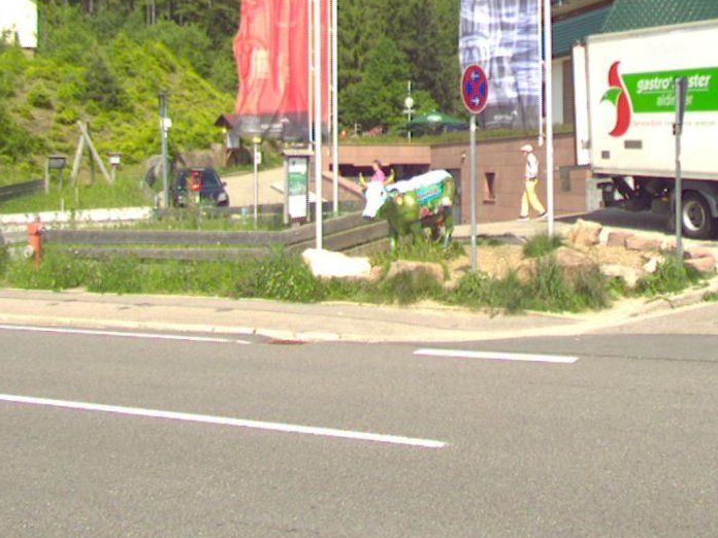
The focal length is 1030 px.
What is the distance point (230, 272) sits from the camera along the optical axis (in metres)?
14.2

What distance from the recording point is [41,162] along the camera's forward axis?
1579 inches

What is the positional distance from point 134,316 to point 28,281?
4.01 metres

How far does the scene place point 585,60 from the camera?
762 inches

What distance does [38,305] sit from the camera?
545 inches

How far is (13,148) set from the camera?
39093mm

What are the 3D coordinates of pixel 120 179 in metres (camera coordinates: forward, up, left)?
(38.36, 3.25, 8.85)

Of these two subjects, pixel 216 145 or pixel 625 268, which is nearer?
pixel 625 268

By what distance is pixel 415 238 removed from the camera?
48.4 feet

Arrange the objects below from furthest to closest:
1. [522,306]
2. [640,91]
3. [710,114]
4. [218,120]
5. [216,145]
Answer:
[218,120] > [216,145] > [640,91] > [710,114] > [522,306]

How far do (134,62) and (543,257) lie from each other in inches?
1845

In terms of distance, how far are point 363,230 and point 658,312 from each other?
520cm

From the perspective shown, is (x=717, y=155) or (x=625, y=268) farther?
(x=717, y=155)

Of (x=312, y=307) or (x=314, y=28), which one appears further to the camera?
(x=314, y=28)

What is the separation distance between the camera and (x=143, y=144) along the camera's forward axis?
147 feet

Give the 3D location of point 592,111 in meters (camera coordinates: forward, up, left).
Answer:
(19.65, 2.95, -4.54)

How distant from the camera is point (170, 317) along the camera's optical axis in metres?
12.4

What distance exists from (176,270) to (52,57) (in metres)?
39.7

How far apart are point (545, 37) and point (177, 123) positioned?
1432 inches

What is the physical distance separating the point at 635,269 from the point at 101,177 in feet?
92.4

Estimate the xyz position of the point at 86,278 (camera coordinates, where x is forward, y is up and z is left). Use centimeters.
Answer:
(1554, -12, 404)

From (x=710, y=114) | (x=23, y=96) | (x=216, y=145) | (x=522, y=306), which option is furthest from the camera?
(x=216, y=145)

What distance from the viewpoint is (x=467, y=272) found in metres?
14.1
